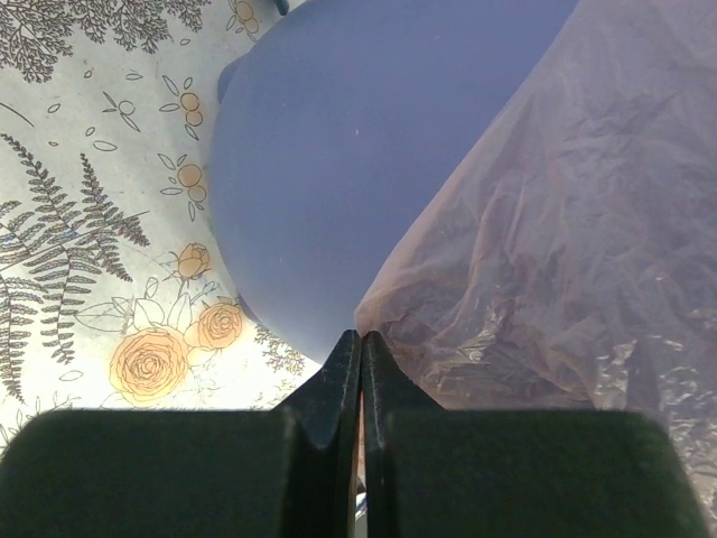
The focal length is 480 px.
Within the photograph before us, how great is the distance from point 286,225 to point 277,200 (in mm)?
10

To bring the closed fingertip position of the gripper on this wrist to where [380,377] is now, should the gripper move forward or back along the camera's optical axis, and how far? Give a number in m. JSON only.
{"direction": "back", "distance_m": 0.047}

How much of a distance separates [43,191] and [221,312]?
4.02 inches

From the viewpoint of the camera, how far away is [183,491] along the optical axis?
0.031 metres

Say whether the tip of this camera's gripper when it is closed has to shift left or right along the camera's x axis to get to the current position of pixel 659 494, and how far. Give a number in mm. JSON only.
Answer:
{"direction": "right", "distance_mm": 18}

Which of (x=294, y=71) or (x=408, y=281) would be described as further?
(x=294, y=71)

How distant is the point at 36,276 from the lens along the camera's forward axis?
0.207m

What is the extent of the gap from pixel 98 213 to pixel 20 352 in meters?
0.067

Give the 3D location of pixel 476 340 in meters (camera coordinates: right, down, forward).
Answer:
(0.032, 0.019, 0.127)

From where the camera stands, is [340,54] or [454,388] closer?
[454,388]

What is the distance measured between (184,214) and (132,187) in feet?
0.091

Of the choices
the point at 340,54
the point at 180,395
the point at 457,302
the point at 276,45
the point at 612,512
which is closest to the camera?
the point at 612,512

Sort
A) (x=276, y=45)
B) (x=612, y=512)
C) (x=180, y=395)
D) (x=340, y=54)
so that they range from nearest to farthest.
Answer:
(x=612, y=512)
(x=340, y=54)
(x=276, y=45)
(x=180, y=395)

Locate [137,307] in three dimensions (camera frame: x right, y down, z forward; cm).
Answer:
(-10.8, 1.9, 23.7)

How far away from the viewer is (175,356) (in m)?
0.253

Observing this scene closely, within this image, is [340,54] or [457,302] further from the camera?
[340,54]

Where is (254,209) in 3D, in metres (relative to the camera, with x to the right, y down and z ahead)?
(-0.039, -0.023, 0.184)

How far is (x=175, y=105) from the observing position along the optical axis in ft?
0.786

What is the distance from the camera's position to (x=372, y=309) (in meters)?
0.137

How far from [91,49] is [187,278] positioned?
112mm

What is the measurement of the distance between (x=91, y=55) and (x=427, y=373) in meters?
0.199

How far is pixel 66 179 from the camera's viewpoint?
211 millimetres

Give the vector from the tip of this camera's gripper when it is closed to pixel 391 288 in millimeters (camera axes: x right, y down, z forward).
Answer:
(7, -15, -16)

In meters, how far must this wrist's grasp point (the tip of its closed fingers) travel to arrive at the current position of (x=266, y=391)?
0.166

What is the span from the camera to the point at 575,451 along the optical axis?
0.106 feet

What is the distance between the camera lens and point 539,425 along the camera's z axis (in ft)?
0.110

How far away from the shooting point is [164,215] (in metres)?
0.242
